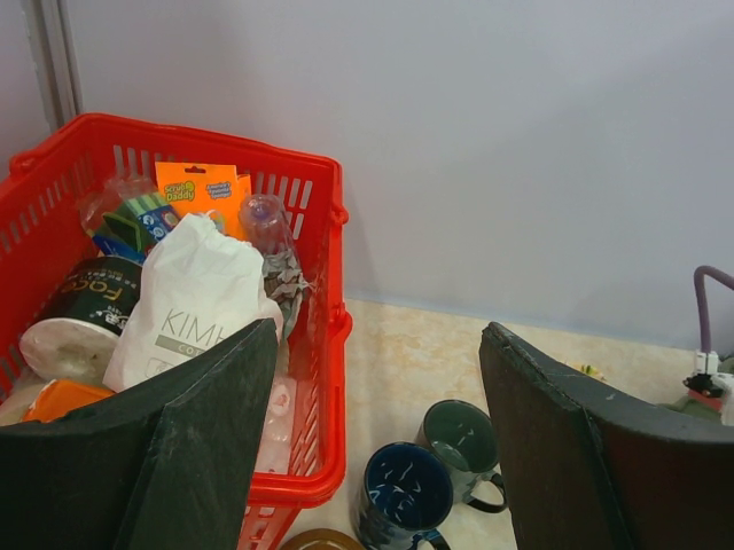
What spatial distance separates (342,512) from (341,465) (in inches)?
10.23

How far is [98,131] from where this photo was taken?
52.7 cm

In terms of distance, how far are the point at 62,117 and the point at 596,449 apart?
665mm

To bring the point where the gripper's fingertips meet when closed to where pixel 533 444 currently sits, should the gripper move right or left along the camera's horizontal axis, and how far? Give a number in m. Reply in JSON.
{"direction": "right", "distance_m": 0.034}

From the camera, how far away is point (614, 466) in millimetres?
63

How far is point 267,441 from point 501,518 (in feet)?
0.99

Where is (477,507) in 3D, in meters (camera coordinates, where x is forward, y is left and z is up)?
(0.512, -0.121, -0.267)

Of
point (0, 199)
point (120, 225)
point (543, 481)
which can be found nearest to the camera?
point (543, 481)

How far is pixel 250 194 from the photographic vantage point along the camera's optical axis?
55.8 cm

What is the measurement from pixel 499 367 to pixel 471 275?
25.16 inches

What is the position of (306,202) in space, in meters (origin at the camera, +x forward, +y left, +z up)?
(0.607, 0.089, 0.100)

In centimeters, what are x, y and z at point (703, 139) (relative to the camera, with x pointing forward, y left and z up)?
(61.4, -45.9, 19.0)

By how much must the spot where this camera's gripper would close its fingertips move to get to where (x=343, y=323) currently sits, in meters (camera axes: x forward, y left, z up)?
(0.208, 0.024, -0.019)

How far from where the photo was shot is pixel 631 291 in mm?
783

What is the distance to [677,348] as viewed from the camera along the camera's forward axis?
0.87m

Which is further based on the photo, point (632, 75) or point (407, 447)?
point (632, 75)

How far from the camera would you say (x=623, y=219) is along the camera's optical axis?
0.69 metres

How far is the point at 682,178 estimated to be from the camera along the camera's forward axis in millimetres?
650

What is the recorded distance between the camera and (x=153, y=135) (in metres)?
0.54

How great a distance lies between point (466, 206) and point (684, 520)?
2.086 ft

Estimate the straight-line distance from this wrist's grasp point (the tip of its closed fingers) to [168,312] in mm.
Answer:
256

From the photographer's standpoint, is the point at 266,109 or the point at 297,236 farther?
the point at 297,236

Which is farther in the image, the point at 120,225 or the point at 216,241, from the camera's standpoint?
the point at 120,225

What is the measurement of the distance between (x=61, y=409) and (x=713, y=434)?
38.4 centimetres

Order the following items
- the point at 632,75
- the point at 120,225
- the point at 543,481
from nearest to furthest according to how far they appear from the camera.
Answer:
the point at 543,481 → the point at 120,225 → the point at 632,75

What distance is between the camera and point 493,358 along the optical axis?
5.13 inches

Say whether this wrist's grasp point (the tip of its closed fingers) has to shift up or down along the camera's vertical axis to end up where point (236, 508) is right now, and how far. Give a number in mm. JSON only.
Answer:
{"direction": "down", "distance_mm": 39}
